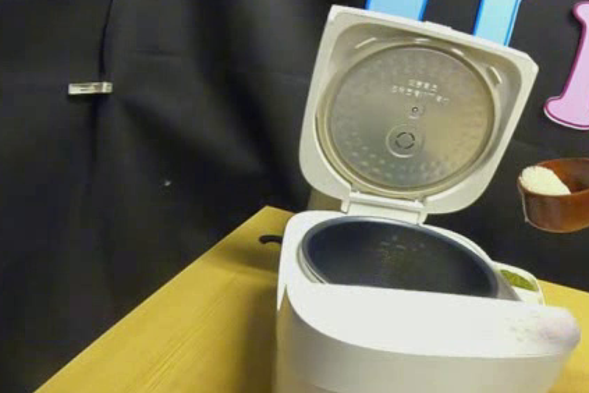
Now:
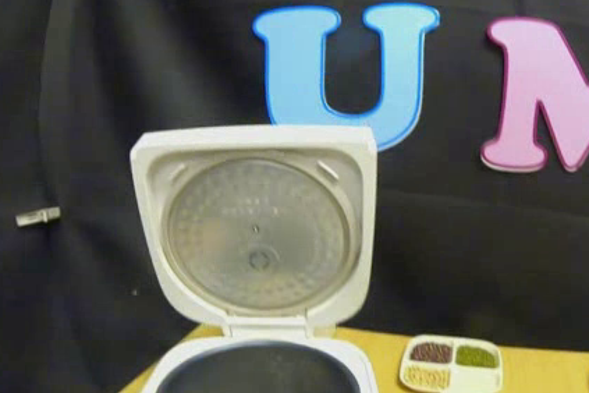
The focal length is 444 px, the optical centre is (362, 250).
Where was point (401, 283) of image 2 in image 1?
hidden
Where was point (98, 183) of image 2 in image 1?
[159, 66]
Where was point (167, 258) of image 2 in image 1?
[317, 123]
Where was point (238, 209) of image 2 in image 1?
[407, 90]
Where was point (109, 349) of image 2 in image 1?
[131, 239]
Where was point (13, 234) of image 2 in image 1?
[60, 101]
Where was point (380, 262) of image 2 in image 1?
hidden
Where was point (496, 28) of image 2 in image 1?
[581, 8]
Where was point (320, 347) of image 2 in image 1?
[441, 233]
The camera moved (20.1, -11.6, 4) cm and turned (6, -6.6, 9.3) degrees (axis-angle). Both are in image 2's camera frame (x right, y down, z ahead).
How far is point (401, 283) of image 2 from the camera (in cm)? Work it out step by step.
In image 1: hidden, so can't triangulate
Depth ≈ 84.6 cm
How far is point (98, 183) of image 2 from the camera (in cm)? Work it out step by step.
In image 1: (159, 66)
Lens distortion: too large to triangulate
Depth ≈ 85.4 cm
